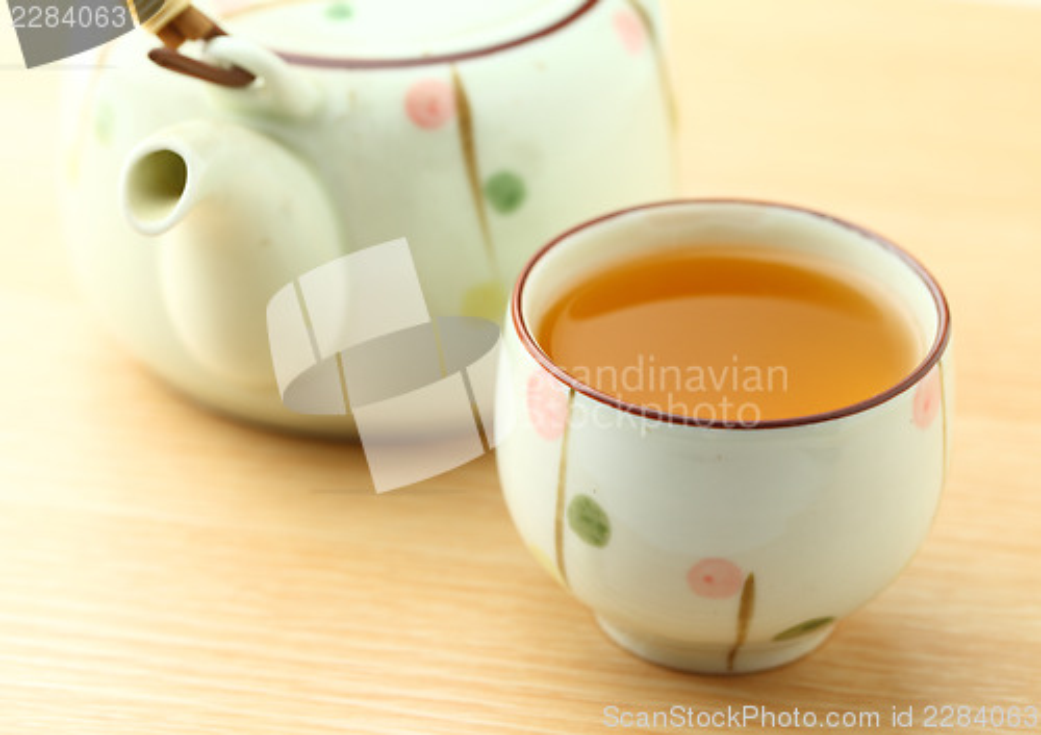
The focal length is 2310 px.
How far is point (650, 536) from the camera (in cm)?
43.1
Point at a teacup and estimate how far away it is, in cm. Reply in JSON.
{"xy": [719, 488], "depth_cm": 42.3}
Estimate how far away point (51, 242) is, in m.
0.621
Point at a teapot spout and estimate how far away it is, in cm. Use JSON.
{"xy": [227, 236], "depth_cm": 48.8}
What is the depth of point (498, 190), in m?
0.500
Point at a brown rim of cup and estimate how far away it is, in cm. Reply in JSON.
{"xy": [735, 423], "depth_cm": 41.6}
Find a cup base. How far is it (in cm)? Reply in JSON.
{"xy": [715, 652], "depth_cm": 46.0}
